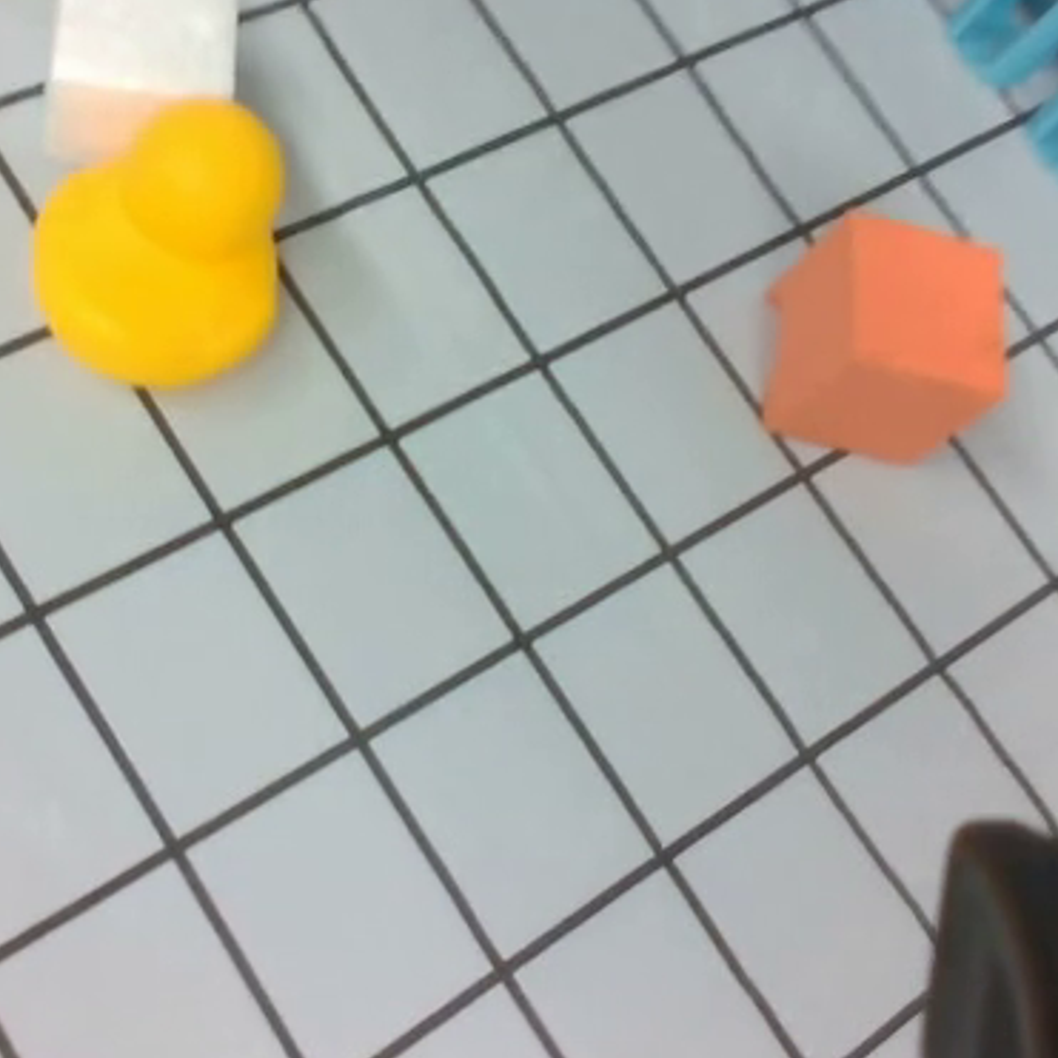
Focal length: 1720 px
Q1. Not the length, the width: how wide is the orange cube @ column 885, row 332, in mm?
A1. 51 mm or so.

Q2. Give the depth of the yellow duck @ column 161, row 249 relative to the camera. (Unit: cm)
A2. Roughly 31.3 cm.

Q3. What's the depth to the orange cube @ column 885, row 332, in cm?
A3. About 34.0 cm from the camera.

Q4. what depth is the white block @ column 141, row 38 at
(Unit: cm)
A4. Around 32.7 cm.

